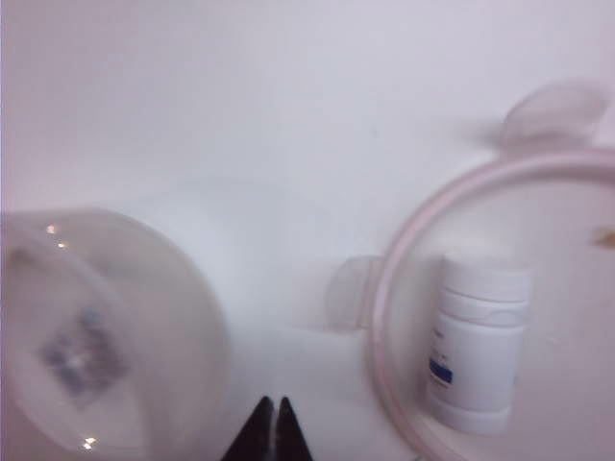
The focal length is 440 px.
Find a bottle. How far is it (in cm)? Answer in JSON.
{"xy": [481, 316], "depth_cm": 15.6}
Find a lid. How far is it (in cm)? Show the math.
Pixel: (477, 276)
Opposite edges: (443, 270), (530, 284)
Apparent size = sqrt((530 - 443)^2 + (284 - 270)^2) = 88 px
True size: about 3.1 cm
Depth = focal length * true size / apparent size = 440 * 3.1 / 88 = 15.5 cm
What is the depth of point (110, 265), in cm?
22.6
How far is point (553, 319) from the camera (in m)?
0.18
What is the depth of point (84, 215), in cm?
22.4
